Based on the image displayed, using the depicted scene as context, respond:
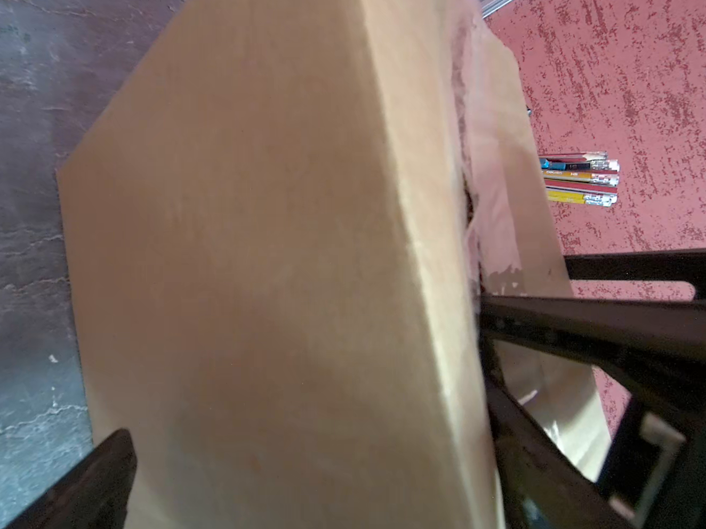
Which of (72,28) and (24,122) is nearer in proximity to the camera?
(24,122)

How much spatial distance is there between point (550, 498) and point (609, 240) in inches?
24.63

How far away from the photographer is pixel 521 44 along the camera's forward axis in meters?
0.617

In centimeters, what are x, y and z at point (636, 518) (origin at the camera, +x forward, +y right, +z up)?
(8.2, 5.6, -4.7)

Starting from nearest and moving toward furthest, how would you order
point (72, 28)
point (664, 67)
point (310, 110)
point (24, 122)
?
point (310, 110)
point (24, 122)
point (72, 28)
point (664, 67)

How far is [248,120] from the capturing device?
0.072m

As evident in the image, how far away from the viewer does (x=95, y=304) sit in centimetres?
13.1

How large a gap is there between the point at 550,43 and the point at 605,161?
35.4 centimetres

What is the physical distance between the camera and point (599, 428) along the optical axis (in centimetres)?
14.3

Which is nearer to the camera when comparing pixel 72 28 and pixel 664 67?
pixel 72 28

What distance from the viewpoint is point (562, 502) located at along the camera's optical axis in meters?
0.077

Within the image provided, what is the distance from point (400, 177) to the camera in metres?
0.060

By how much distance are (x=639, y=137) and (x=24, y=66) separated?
2.292 feet

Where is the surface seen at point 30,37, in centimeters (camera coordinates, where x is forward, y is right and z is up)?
(14.6, -15.1, 9.9)

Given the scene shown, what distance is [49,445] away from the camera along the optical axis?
134mm

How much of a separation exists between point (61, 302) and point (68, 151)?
6.6 centimetres

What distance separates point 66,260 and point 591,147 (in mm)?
680

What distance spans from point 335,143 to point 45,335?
0.152 meters

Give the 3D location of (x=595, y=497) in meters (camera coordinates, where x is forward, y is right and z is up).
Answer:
(0.077, 0.045, -0.041)

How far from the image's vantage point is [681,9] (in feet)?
1.683

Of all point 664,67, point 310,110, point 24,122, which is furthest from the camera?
point 664,67

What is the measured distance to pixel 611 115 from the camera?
570 millimetres

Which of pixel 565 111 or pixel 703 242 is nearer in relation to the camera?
pixel 703 242
